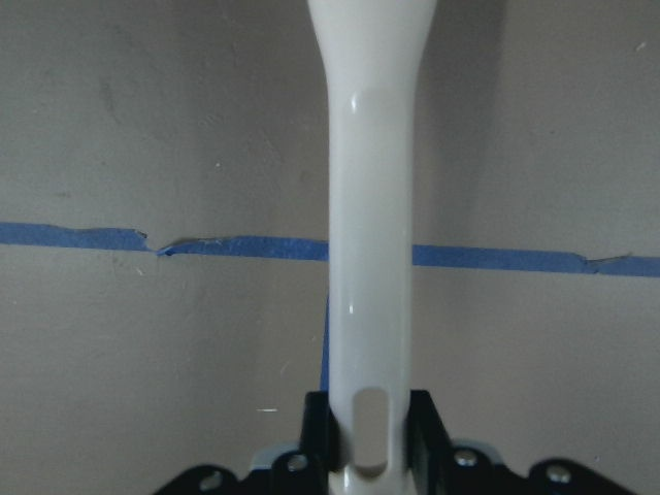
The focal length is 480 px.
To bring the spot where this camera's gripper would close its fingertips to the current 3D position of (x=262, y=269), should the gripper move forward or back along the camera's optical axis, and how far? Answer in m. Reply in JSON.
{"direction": "forward", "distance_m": 0.051}

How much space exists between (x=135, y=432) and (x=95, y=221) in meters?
0.12

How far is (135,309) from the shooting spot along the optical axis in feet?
0.71

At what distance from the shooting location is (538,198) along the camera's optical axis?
200 mm

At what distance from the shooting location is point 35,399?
236 millimetres

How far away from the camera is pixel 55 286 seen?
0.21 m

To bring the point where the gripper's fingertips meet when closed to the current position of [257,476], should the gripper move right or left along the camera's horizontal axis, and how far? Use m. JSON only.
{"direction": "left", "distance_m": 0.029}

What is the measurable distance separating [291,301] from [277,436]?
8.1 centimetres

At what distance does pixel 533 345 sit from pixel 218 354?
0.15 m

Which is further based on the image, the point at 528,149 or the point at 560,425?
the point at 560,425

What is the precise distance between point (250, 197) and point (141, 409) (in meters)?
0.13

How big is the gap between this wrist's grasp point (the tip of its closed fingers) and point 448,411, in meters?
0.10

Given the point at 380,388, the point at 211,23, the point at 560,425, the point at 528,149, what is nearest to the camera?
the point at 380,388

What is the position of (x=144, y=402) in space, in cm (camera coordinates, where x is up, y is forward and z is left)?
(-7.9, 23.8, 9.6)

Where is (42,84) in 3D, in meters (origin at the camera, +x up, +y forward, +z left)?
(0.060, 0.178, 0.110)

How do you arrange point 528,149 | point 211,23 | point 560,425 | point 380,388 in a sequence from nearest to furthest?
1. point 380,388
2. point 211,23
3. point 528,149
4. point 560,425

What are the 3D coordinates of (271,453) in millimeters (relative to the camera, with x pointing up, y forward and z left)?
(-110, 251, 34)

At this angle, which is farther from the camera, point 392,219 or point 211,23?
point 211,23

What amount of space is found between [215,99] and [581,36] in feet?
0.45

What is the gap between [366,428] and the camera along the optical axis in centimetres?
15.3

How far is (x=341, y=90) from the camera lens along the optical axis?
0.479ft

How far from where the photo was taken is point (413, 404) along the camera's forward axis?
147 millimetres

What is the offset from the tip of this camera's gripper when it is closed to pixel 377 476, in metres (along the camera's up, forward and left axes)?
(-0.012, -0.013, -0.002)

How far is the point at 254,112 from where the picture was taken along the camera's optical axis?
0.603ft

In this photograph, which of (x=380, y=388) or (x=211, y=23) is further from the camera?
(x=211, y=23)

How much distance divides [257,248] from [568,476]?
14.2 centimetres

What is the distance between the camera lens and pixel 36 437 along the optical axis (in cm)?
24.6
